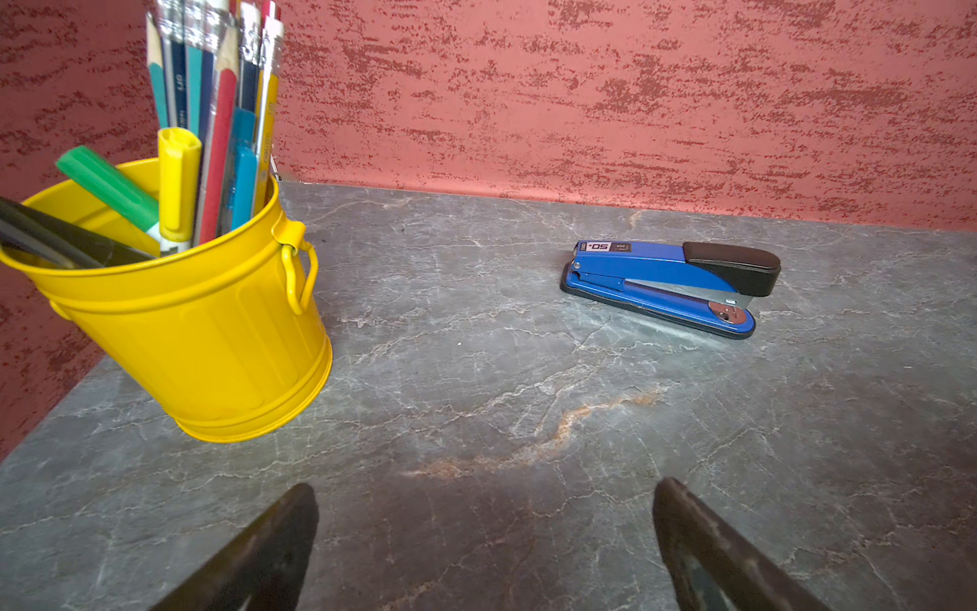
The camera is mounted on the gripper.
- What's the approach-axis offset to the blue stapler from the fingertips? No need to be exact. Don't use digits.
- Eighteen centimetres
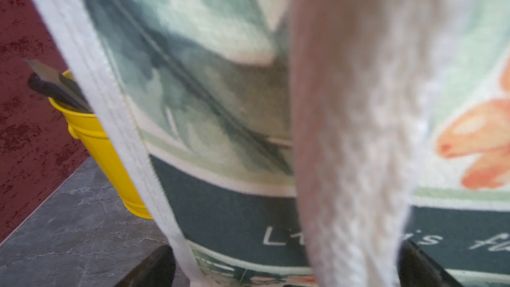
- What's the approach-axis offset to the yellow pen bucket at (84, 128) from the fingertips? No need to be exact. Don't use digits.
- Seven centimetres
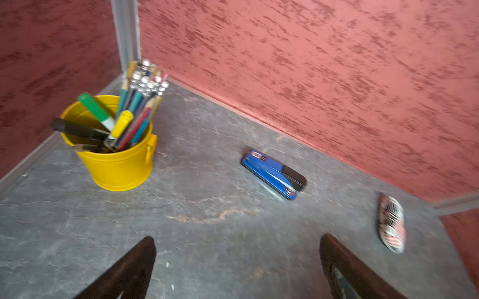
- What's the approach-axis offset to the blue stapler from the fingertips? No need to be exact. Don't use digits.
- Twenty-five centimetres
